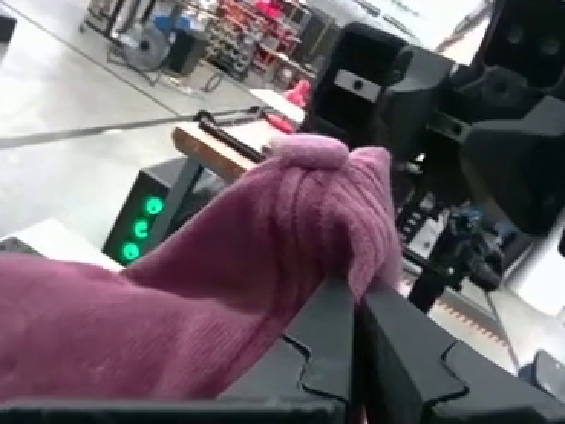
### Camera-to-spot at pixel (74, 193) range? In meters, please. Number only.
2.65

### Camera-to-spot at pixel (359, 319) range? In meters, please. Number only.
0.09

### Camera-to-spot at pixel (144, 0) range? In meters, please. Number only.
5.39

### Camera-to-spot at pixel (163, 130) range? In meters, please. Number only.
4.29

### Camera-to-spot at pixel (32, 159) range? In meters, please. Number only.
2.77

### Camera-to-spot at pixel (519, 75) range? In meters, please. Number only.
0.25

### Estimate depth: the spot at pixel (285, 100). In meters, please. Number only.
2.17

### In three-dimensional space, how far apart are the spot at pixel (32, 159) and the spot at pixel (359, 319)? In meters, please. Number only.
3.03

